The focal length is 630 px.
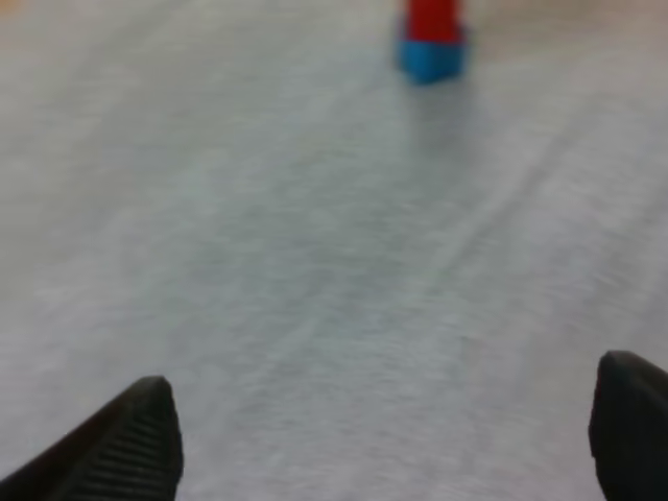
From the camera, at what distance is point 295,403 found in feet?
1.03

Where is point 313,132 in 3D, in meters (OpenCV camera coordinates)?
(-0.023, -0.087, 0.427)

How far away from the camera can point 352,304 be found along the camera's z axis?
345 millimetres

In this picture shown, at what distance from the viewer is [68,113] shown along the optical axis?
0.45 meters

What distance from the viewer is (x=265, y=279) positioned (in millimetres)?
359

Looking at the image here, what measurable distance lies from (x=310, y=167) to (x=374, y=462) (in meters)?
0.19

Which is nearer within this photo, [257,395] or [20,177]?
[257,395]

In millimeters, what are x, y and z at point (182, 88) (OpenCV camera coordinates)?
(-118, -125, 458)

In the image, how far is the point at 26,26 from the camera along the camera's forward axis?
1.642ft

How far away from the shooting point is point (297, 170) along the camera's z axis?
16.05 inches

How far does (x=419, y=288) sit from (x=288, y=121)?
0.16 m

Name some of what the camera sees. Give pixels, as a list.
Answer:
- small bright red cube [430,19]
- small bright blue cube [430,58]

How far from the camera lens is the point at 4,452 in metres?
0.32

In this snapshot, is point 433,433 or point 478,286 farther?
point 478,286

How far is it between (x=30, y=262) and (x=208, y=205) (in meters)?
0.11

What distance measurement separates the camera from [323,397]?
316mm

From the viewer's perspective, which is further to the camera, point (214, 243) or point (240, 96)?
point (240, 96)

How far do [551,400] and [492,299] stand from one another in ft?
0.20
